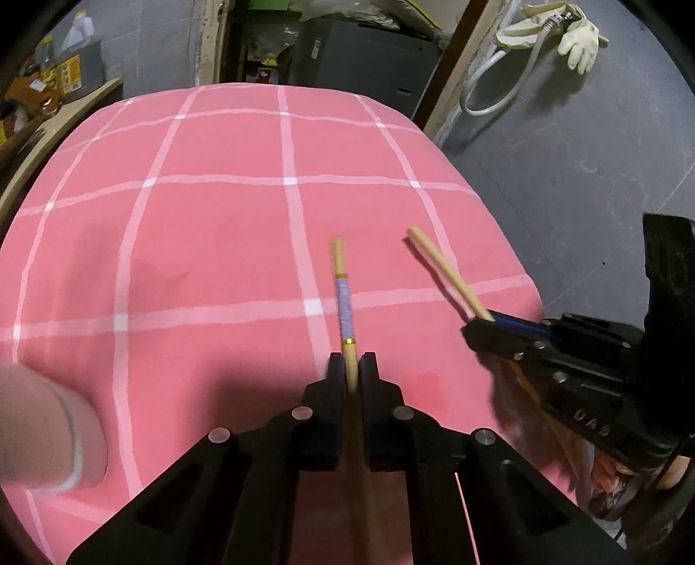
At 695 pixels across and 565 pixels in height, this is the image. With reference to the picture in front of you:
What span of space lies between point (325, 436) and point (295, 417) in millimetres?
12

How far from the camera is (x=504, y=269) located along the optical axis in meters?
0.204

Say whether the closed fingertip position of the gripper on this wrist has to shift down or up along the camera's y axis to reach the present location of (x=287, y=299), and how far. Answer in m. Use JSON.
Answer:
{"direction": "up", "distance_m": 0.032}

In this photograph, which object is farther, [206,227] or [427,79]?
[427,79]

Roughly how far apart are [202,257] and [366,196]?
0.124 meters

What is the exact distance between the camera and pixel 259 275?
138mm

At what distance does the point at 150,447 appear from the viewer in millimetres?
81

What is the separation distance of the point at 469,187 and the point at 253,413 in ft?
0.919

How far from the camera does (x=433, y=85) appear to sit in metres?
0.664

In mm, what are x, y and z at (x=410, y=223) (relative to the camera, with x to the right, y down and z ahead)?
(46, -53, 191)

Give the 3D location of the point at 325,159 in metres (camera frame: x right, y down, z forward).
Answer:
(-0.019, -0.111, 0.201)

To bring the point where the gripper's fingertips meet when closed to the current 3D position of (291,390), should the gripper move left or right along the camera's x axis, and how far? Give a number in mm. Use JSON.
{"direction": "left", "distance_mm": 26}

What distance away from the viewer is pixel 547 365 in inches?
4.10

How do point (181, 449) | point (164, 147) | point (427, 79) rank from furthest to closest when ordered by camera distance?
point (427, 79) > point (164, 147) > point (181, 449)

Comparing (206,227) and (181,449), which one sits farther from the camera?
(206,227)

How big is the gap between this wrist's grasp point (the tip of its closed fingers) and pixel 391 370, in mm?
22

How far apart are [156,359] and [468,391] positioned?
0.168 m

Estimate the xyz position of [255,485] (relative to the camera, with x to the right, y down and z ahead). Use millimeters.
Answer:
(-22, 45, 48)

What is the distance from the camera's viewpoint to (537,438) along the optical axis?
0.422 ft

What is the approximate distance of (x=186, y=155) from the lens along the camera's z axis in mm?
159

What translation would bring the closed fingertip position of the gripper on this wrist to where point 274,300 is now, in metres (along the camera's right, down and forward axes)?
(-0.038, -0.031, 0.003)

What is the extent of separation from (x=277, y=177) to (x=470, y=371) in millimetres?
185

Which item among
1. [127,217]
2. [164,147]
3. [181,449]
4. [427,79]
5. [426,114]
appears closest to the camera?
[181,449]

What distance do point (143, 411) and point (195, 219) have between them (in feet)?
0.370

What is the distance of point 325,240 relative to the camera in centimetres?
16.1

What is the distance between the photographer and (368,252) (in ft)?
0.547
